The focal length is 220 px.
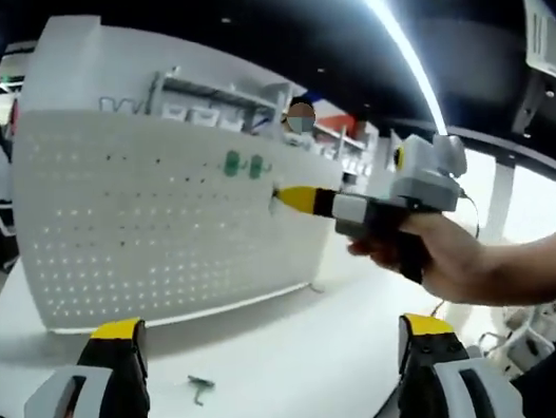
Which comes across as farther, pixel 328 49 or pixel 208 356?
pixel 328 49

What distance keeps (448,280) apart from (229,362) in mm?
350

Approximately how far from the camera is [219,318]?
42.6 centimetres

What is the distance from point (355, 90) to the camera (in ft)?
11.28

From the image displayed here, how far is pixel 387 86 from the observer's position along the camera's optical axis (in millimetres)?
3055

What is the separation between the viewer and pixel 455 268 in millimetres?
155

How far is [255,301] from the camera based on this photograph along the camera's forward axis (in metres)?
0.51

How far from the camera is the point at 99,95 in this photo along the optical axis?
5.583ft

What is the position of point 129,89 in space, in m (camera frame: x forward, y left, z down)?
(1.932, 1.726, -1.431)

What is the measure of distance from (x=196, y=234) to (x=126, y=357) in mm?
321

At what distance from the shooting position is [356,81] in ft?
10.39

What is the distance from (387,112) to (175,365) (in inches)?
198.75

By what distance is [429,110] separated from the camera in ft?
11.18

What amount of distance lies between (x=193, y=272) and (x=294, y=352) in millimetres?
247

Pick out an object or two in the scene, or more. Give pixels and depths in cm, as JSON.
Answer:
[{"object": "upright pegboard", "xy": [151, 223], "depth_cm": 30.7}]

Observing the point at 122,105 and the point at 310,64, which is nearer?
the point at 122,105

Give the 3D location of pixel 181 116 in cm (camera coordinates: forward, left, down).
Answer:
(195.3, 94.4, -92.5)

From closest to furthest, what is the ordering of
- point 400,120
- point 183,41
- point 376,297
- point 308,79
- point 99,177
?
point 99,177 → point 376,297 → point 183,41 → point 308,79 → point 400,120
